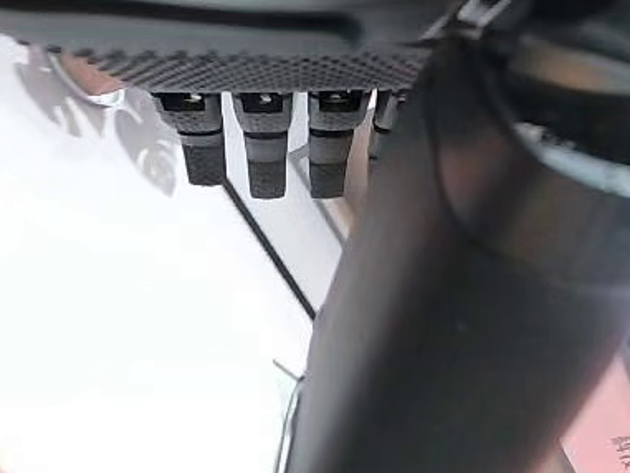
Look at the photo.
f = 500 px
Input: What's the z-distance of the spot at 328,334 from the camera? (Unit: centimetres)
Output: 8.5 cm.
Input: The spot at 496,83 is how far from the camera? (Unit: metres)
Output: 0.052 m.
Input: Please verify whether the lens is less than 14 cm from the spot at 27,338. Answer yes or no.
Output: No.
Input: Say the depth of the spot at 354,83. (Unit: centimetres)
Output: 8.1 cm.
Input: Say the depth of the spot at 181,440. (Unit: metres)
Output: 0.404 m.
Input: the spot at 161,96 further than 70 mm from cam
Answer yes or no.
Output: Yes.
